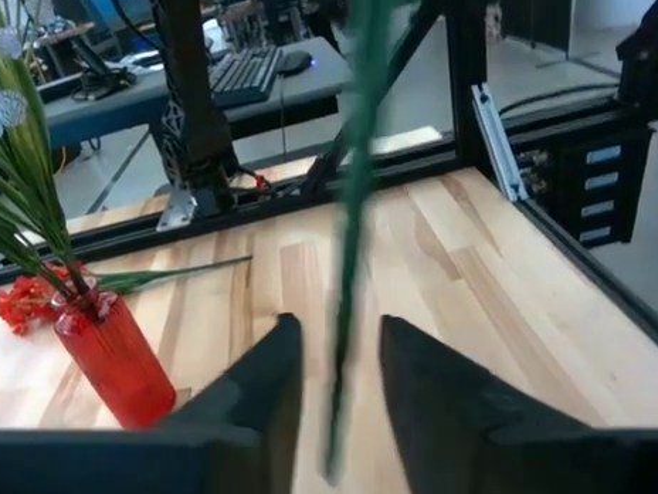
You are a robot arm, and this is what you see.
<question>Need depth of the spot at pixel (x=97, y=446) from the camera. Give it in cm.</question>
<answer>3.4cm</answer>
<question>How much distance lies between the spot at pixel (x=7, y=61) and the spot at pixel (x=502, y=371), point to point? Give it in cm.</question>
<answer>36.6cm</answer>
<question>Work out how far the spot at pixel (x=190, y=250) is from the camera's viewpoint. Give it in cm.</question>
<answer>60.6cm</answer>
